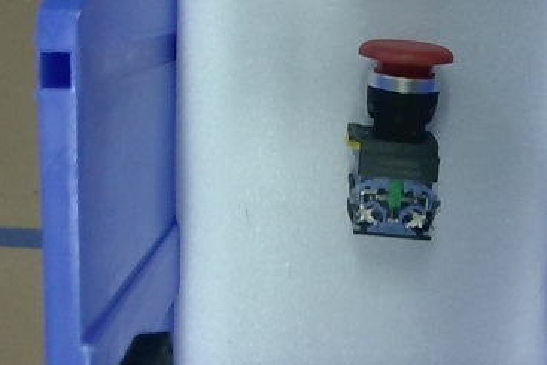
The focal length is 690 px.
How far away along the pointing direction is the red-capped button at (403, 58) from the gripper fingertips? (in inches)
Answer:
The red-capped button at (403, 58) lies ahead of the gripper tips, along the gripper axis, by 4.5 inches.
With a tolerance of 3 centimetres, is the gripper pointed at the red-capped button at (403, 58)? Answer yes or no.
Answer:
no
